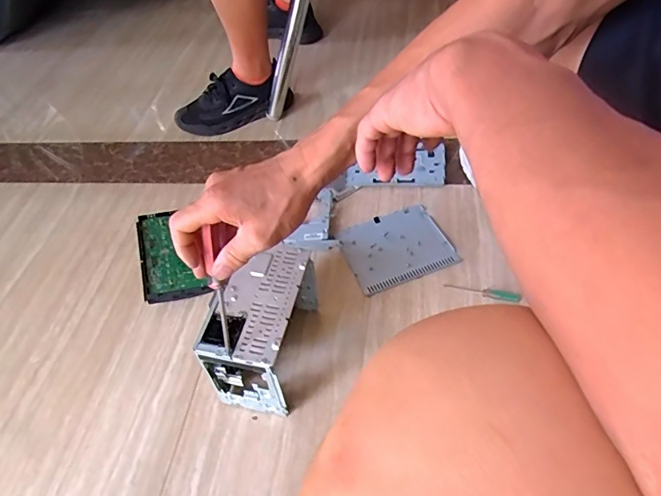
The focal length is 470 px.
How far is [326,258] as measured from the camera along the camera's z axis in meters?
0.832

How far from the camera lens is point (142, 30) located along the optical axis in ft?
4.738

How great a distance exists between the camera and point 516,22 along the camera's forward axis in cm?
36.3

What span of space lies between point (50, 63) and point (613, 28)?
1.460 metres

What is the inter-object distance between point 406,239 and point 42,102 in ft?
3.595

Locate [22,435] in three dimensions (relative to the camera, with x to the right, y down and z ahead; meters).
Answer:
(-0.438, 0.267, 0.667)

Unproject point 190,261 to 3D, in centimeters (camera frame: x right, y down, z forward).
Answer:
(-12.6, 1.2, 42.0)

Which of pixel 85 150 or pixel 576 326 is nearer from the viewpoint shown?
pixel 576 326

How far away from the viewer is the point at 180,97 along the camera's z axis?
121.3cm

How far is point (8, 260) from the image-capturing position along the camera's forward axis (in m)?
0.882

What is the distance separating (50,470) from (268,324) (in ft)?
1.210

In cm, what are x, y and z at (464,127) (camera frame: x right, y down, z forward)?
(5.9, -5.3, 20.5)

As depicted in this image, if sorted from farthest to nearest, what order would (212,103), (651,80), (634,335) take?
(212,103) > (651,80) > (634,335)

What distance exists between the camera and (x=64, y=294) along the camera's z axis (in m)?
0.826

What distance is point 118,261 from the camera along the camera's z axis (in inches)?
34.07

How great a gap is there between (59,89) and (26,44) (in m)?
0.243

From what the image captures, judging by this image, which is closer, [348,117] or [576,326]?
[576,326]

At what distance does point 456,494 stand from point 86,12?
1.803 metres

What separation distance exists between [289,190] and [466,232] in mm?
523

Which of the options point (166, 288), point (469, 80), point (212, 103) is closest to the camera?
point (469, 80)

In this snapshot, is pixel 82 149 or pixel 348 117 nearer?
pixel 348 117

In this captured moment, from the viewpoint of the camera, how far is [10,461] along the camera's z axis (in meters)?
0.643

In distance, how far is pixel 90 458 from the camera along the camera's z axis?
63.4 cm
